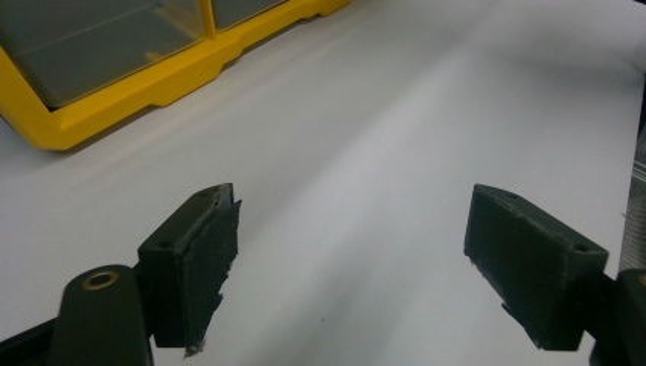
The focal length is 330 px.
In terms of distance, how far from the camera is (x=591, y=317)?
0.225 feet

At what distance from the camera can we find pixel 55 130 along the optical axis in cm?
19.5

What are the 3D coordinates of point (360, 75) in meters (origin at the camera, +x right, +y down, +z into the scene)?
(0.033, -0.095, 0.293)

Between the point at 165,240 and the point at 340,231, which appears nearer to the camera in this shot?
the point at 165,240

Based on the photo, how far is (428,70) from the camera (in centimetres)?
30.8

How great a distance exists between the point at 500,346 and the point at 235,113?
0.229 m

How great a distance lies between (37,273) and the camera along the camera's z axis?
0.572 feet

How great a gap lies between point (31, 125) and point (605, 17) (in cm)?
59.8

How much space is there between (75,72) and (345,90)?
0.187 m

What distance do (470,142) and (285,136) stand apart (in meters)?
0.143

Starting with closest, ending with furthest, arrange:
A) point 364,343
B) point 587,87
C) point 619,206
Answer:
1. point 364,343
2. point 619,206
3. point 587,87

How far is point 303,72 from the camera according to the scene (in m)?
0.289

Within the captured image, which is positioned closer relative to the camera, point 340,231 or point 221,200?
point 221,200

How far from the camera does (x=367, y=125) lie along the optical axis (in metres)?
0.258

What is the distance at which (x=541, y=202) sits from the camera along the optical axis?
0.760ft

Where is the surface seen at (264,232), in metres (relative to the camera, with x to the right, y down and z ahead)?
(-0.036, 0.030, 0.201)

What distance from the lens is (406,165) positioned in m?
0.239
